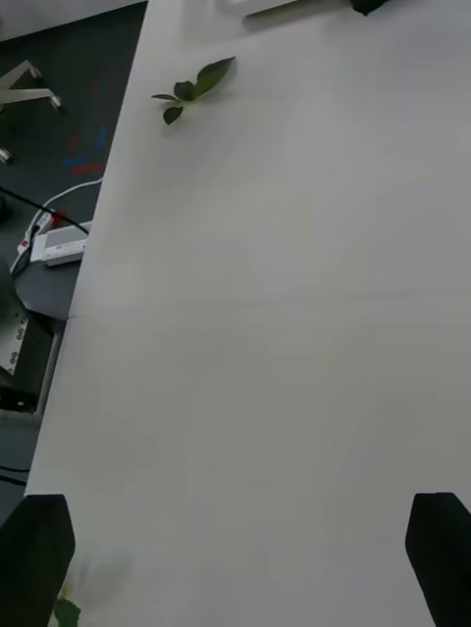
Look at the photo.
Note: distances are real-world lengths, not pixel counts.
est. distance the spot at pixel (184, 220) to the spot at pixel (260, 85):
23.4 centimeters
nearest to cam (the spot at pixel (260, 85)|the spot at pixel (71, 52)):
The spot at pixel (260, 85)
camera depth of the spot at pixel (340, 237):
39.8 centimeters
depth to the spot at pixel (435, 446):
30.0 centimeters
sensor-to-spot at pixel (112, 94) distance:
192.4 centimeters
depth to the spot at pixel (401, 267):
36.6 centimeters
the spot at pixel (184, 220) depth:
46.5 centimeters
